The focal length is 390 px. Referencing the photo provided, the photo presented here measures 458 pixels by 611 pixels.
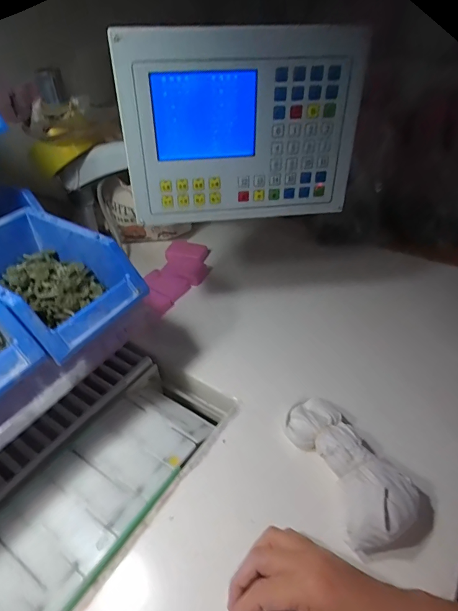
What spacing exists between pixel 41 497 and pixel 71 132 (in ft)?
1.54

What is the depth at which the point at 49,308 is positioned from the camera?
0.40 m

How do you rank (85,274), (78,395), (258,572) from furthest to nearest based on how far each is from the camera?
(78,395)
(85,274)
(258,572)

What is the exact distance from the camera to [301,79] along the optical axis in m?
0.40

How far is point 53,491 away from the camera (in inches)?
15.49

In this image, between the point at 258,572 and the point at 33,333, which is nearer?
the point at 258,572

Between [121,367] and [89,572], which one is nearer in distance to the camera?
[89,572]

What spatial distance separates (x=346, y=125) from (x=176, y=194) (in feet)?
0.67

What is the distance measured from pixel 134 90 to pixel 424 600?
49.7 cm

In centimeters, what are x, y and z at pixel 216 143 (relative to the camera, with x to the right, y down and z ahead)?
(-1.3, -17.5, 42.4)

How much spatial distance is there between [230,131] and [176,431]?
13.18 inches

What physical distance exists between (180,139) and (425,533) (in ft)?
1.47

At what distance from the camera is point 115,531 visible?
1.196 ft

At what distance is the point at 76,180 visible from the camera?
1.988 ft

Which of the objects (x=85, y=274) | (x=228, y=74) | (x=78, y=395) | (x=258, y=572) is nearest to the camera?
(x=258, y=572)

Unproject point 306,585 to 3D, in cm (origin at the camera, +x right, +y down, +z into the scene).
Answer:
(5.6, 20.4, 28.6)

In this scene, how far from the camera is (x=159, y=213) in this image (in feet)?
1.49

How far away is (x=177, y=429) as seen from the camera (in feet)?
1.47

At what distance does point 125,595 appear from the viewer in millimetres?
331

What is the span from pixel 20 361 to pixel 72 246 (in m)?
0.15

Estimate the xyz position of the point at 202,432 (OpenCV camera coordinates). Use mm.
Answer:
(-31, 147, 454)

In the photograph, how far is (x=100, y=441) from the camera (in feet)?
1.42

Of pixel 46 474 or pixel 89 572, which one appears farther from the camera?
pixel 46 474
